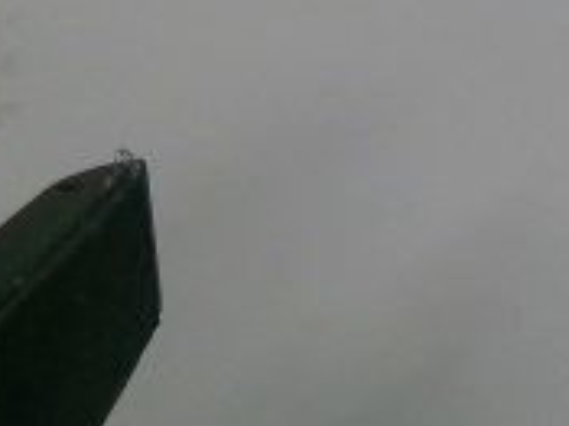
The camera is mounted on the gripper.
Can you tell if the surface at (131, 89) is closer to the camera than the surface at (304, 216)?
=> No
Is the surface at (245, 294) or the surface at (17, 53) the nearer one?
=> The surface at (245, 294)
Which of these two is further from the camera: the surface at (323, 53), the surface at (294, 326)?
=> The surface at (323, 53)
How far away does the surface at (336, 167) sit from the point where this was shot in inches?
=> 8.0 in
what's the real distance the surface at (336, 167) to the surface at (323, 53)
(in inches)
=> 1.9 in
